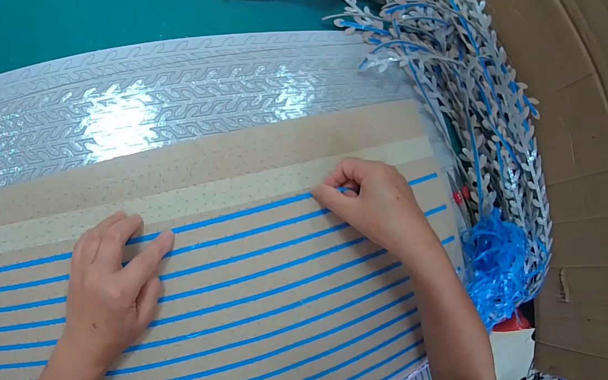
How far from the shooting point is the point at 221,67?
38.5cm

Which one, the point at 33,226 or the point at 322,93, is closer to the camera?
the point at 33,226

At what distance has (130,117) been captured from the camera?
338 millimetres

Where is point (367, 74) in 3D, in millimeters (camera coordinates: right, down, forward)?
(94, -160, 454)

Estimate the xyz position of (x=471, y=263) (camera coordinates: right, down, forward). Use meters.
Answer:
(0.247, 0.107, 0.442)

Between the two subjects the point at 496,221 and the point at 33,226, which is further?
the point at 496,221

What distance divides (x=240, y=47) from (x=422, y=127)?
10.78 inches

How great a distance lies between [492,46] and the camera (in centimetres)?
41.1

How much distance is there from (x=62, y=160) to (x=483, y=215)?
1.855ft

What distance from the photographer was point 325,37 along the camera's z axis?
17.51 inches

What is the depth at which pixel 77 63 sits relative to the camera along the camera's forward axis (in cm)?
32.2

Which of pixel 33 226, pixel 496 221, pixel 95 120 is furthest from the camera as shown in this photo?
pixel 496 221

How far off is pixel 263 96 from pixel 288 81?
0.04 meters

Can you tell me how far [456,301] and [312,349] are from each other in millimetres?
165

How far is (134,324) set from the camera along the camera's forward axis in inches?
10.68

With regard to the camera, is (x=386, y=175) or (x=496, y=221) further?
(x=496, y=221)

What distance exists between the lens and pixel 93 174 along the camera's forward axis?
312mm

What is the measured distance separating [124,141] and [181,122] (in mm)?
69

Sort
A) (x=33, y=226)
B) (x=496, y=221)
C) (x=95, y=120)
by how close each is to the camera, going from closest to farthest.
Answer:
(x=33, y=226) → (x=95, y=120) → (x=496, y=221)

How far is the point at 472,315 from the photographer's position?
32.4 centimetres

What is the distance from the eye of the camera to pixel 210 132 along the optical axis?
36.8 centimetres

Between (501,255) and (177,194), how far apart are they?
40.8cm

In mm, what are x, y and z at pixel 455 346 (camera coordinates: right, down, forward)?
(174, 171, 321)
